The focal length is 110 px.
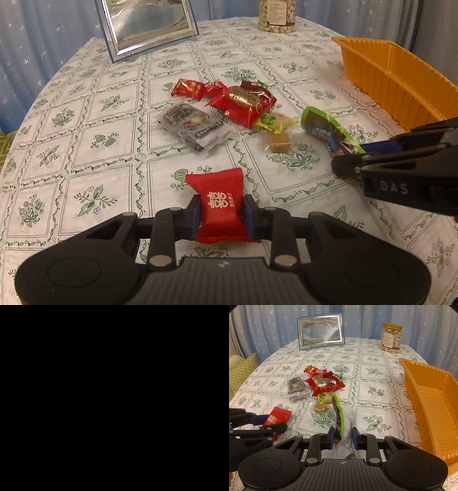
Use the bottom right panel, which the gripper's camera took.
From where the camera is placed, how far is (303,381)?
0.272 meters

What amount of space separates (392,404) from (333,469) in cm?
20.0

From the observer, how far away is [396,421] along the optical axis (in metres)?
0.182

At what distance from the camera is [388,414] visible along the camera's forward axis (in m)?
0.195

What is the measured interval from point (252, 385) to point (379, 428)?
0.440 metres

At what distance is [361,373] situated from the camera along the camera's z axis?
28.8 cm

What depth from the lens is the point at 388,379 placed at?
0.885 feet

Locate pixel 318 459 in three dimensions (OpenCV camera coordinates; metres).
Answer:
(-0.015, 0.034, 0.058)

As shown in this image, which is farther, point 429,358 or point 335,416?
point 429,358

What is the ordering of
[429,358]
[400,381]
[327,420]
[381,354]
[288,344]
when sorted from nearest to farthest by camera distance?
[327,420], [400,381], [381,354], [288,344], [429,358]

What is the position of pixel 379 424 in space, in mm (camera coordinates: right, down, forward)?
(64, 36, 181)

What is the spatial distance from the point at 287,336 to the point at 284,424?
0.867 meters

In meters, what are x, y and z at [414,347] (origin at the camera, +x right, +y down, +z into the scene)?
(0.557, -0.443, 0.613)

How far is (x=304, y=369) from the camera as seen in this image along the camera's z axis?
320 millimetres

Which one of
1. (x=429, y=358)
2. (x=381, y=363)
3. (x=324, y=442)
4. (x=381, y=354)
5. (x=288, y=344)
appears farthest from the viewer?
(x=429, y=358)

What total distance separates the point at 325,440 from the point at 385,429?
0.404 ft

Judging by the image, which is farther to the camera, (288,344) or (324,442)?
(288,344)

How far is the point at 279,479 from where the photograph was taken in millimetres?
35

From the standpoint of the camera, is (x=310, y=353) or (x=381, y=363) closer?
(x=381, y=363)

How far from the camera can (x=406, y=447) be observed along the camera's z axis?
67 mm

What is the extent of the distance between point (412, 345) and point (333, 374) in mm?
753

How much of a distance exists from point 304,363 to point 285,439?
0.925 feet

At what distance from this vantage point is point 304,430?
0.176m
